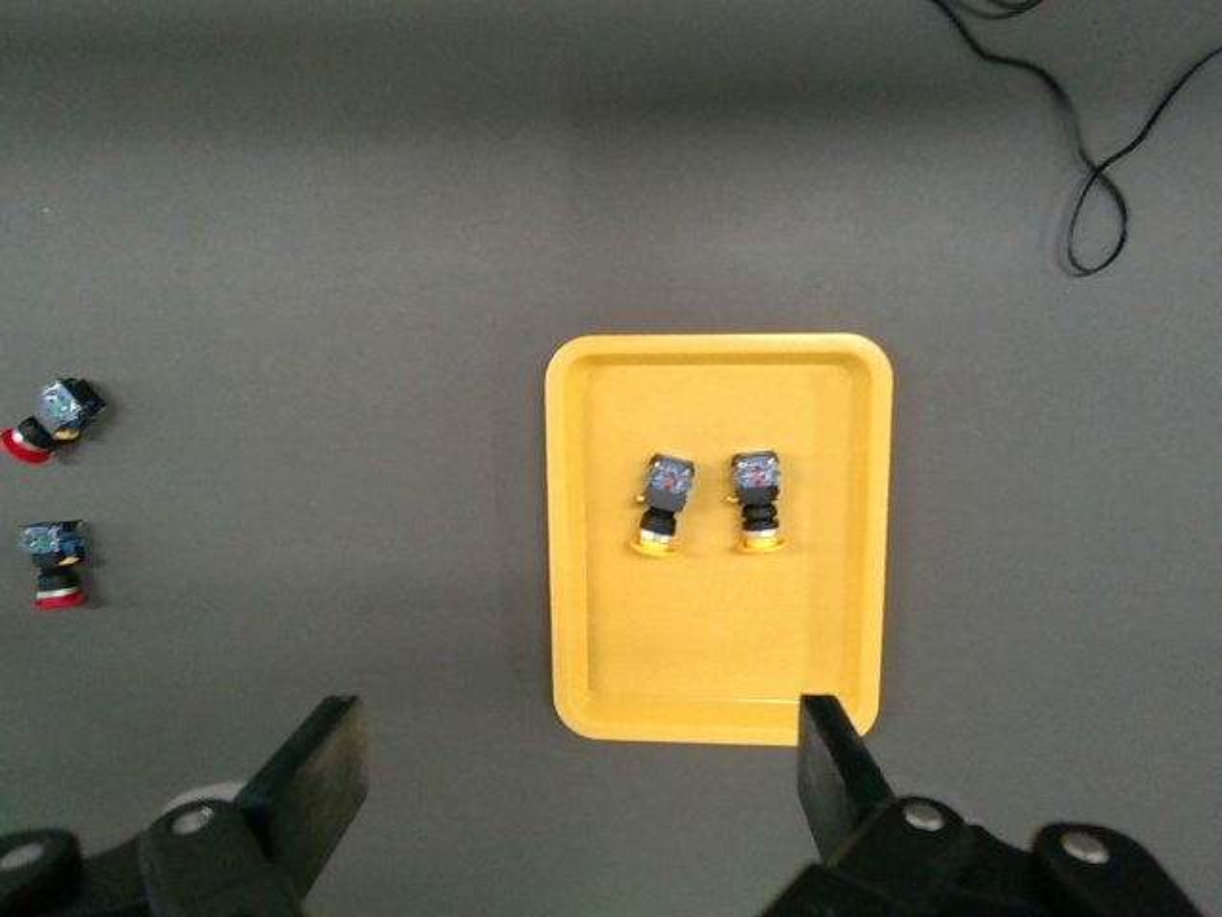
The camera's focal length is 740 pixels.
- depth at the yellow tray: 628 millimeters.
- the yellow tray width (real): 265 millimeters.
